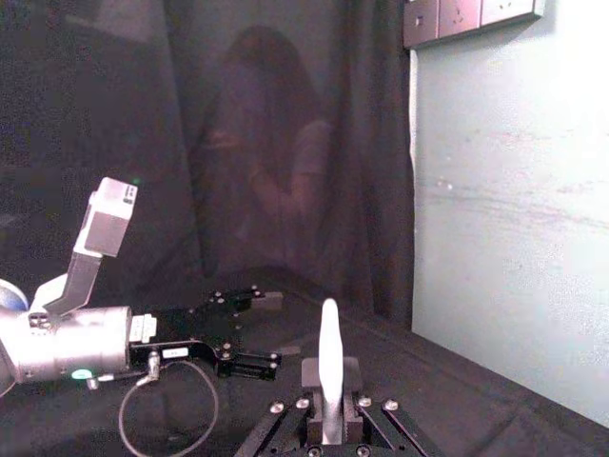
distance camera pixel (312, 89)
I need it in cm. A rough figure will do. Around 81 cm.
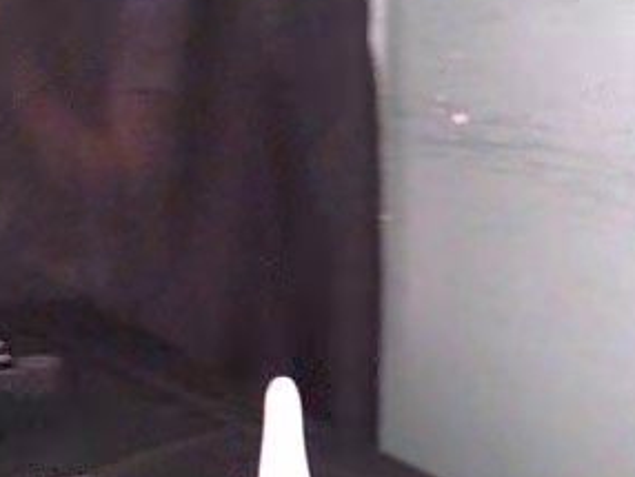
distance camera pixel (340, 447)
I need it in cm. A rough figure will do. Around 59 cm.
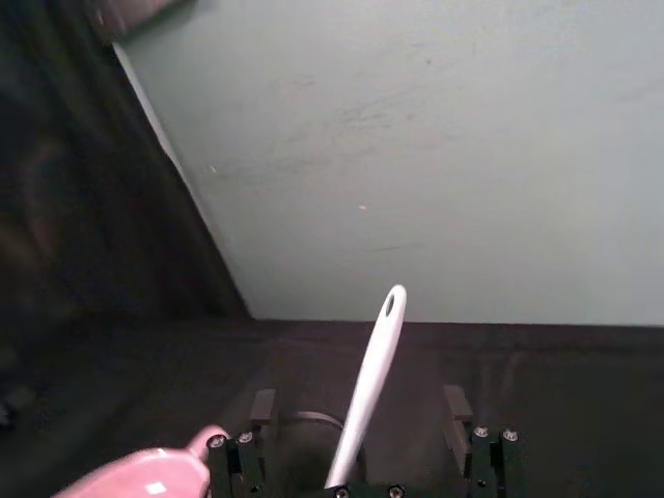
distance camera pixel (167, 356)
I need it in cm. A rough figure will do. Around 57 cm.
